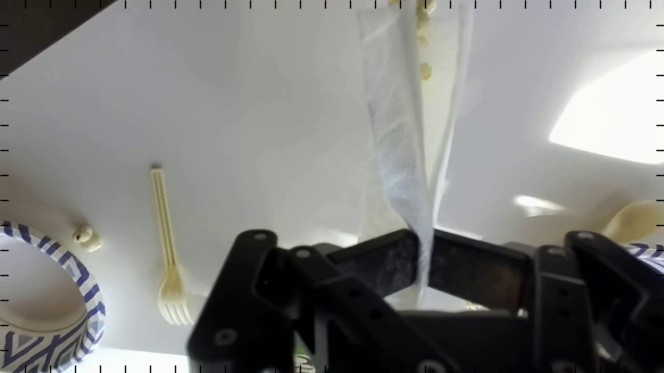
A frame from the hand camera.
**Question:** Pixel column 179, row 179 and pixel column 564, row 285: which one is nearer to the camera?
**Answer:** Pixel column 564, row 285.

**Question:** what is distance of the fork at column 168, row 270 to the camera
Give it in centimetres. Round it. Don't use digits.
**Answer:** Thirty-three centimetres.

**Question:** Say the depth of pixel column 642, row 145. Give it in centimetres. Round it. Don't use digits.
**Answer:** Thirty centimetres.

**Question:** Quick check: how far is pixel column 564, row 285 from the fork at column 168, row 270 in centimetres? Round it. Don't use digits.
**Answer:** Thirty-two centimetres.

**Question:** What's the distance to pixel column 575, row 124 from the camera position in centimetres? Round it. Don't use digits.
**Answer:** Thirty centimetres.

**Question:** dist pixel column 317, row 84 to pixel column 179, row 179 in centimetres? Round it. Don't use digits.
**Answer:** Fourteen centimetres.

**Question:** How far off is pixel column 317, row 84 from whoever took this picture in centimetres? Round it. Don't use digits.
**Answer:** Twenty-eight centimetres.

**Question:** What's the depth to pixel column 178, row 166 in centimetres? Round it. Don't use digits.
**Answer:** Thirty centimetres.

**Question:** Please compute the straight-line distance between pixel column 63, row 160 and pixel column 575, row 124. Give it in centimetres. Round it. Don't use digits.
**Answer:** Forty centimetres.

